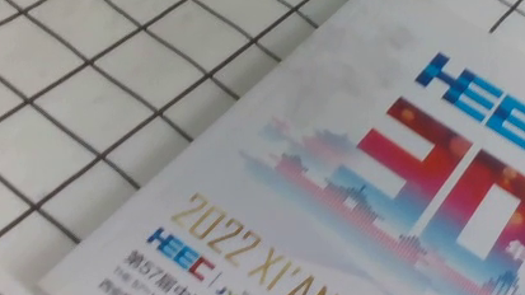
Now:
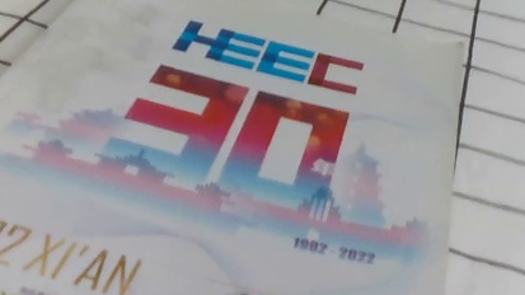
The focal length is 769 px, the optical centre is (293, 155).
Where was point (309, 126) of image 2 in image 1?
[517, 201]
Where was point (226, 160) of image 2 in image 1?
[432, 217]
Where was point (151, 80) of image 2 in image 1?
[388, 112]
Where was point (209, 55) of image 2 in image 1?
[445, 96]
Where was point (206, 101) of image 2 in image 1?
[431, 147]
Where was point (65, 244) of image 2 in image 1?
[283, 261]
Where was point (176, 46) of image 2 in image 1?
[418, 79]
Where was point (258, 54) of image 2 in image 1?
[492, 106]
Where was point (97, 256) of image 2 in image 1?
[305, 280]
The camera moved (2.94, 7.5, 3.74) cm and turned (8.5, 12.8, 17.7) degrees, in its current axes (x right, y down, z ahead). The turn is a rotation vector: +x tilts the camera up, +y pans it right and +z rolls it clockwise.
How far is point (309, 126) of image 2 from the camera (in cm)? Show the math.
Same point in image 1: (517, 201)
Lens distortion: small
Without the rotation = (517, 201) rotated by (-8.5, -12.8, -17.7) degrees = (364, 269)
Shift in y = 269 - 126 = 143 px
Pixels from centre = 269 - 155 = 114 px
Depth = (focal length * move down - pixels from centre * move ahead) / shift = (769 * 7.5 - 114 * 3.74) / 143 = (5767.5 - 426.36) / 143 = 5341.14 / 143 = 37.4 cm
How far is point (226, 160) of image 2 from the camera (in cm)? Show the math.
Same point in image 1: (432, 217)
Lens distortion: small
Without the rotation = (432, 217) rotated by (-8.5, -12.8, -17.7) degrees = (292, 311)
Shift in y = 311 - 160 = 151 px
Pixels from centre = 311 - 155 = 156 px
Depth = (focal length * move down - pixels from centre * move ahead) / shift = (769 * 7.5 - 156 * 3.74) / 151 = (5767.5 - 583.44) / 151 = 5184.06 / 151 = 34.3 cm
